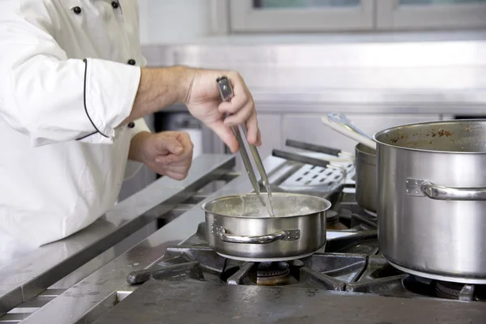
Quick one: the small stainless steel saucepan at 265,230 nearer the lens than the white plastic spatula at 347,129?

yes

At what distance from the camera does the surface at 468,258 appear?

168.2 cm

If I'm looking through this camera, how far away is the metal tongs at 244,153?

199.3 cm

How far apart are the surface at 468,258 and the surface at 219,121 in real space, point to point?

59.1 cm

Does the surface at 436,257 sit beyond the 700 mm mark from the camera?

yes

